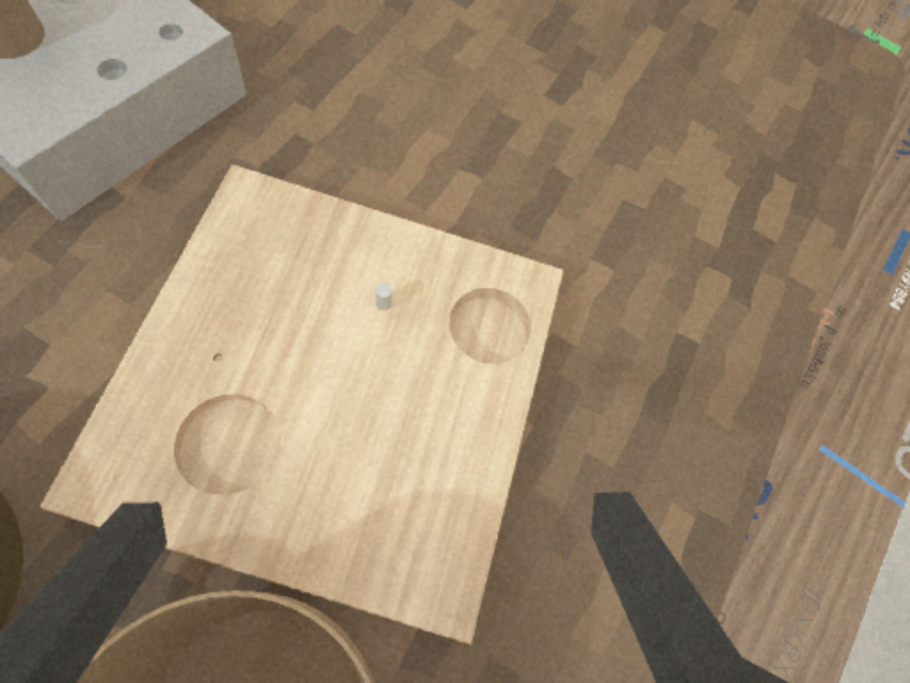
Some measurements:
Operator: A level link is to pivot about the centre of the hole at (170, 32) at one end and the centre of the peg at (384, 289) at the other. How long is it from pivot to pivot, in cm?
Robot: 17.2
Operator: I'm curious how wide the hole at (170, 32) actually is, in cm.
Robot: 1.1
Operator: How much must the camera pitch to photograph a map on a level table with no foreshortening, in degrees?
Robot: 24
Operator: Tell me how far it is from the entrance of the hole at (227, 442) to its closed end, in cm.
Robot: 0.8
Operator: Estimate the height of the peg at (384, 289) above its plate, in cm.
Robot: 1.4
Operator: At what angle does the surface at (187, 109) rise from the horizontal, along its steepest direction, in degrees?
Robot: 90
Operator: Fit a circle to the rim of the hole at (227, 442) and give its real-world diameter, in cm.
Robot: 4.2
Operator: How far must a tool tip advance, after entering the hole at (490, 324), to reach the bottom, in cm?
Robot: 1.2
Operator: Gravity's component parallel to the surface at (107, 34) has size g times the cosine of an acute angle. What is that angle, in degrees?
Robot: 90
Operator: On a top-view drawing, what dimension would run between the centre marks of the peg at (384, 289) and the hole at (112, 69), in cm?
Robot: 16.9
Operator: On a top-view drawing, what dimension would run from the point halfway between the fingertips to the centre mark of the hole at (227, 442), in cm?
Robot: 7.7
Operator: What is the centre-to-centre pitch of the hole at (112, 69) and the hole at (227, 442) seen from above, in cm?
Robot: 18.6
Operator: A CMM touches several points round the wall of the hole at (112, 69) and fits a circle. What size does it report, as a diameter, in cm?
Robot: 1.3
